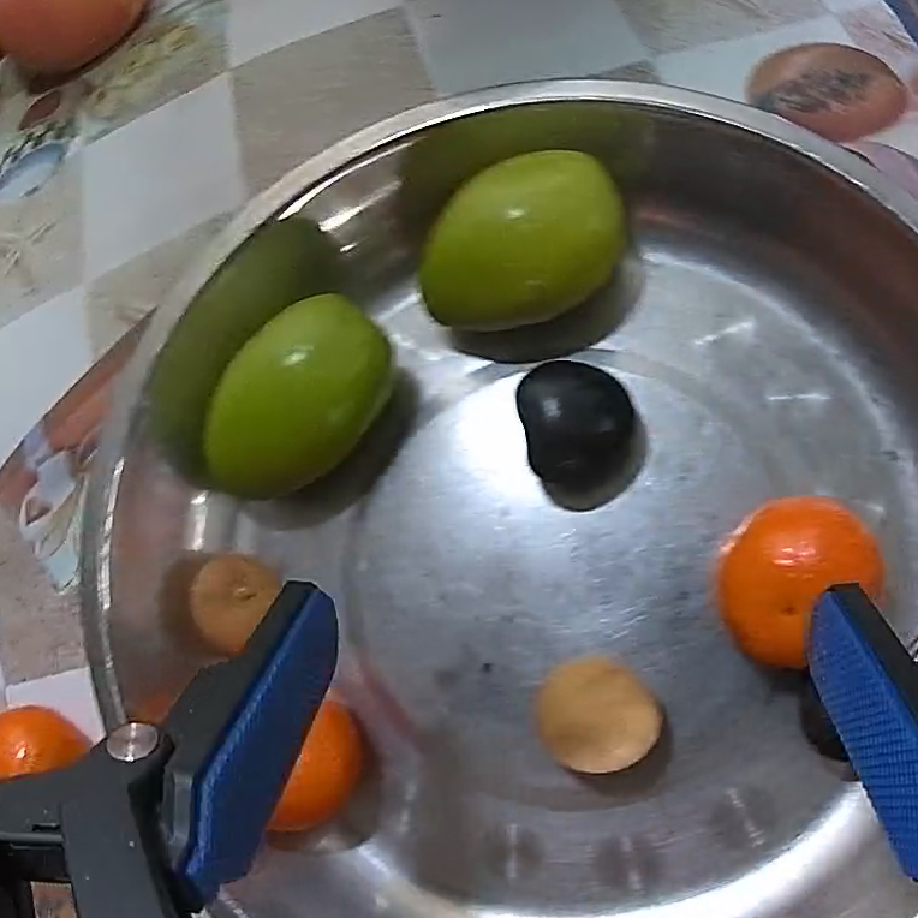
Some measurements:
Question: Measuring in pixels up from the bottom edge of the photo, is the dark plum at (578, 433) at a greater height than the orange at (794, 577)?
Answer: Yes.

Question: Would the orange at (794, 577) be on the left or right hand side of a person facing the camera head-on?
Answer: Left.

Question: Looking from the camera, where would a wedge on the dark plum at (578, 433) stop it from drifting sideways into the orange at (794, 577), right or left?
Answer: Right.

